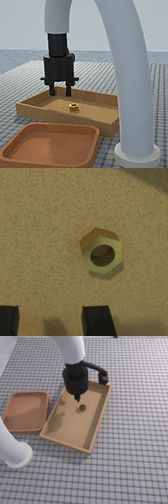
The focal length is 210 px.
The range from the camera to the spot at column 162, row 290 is 0.178 m.
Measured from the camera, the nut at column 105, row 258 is 0.144 m away.
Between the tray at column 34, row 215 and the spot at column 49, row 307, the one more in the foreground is the tray at column 34, row 215.
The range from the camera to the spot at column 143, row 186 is 0.128 m.
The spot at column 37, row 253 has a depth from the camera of 0.142 m.
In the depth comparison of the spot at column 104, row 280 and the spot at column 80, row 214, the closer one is the spot at column 80, row 214.
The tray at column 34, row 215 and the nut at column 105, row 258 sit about 0.057 m from each other.
